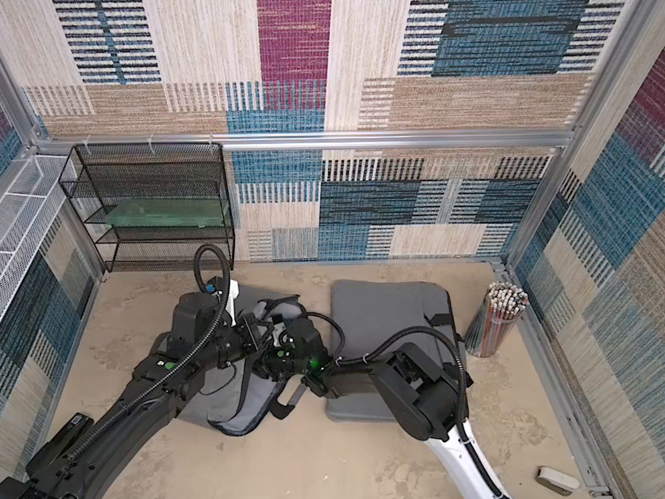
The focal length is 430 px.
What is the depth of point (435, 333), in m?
0.614
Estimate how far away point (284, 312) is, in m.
1.057
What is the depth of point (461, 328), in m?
1.077
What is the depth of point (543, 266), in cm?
112.6
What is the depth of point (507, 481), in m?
0.853
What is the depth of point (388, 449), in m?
0.894
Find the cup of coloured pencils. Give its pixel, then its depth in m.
(504, 303), 0.899 m
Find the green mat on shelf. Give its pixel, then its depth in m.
(127, 212), 1.004 m
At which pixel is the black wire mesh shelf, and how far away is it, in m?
(140, 202), 1.033 m
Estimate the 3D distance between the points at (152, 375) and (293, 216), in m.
0.696
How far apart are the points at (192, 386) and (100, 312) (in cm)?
66.4
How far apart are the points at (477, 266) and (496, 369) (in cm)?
34.4
